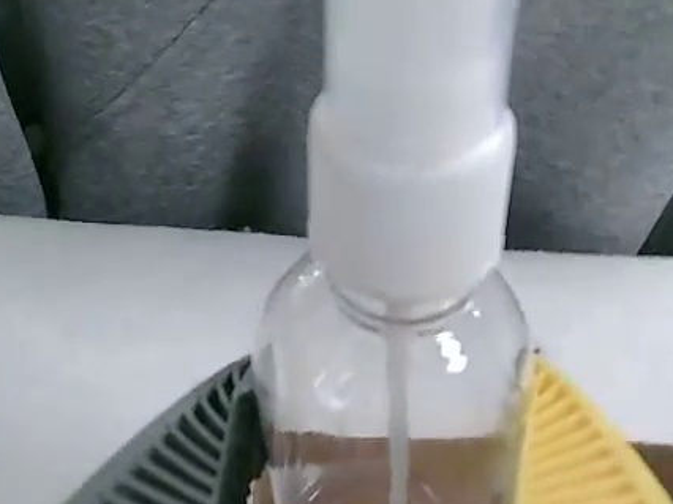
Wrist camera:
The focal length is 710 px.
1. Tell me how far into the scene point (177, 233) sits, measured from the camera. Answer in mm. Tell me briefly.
Depth: 333 mm.
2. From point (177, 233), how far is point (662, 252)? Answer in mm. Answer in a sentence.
I'd say 273 mm.
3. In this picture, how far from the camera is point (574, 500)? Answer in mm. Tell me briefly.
Roughly 94 mm from the viewpoint.
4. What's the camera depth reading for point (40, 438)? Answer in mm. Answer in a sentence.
That's 238 mm.
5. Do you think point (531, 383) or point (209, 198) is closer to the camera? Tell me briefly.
Closer: point (531, 383)
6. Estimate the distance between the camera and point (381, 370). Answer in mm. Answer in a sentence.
That's 99 mm.
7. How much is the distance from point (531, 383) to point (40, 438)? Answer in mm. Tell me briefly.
Somewhere around 183 mm.
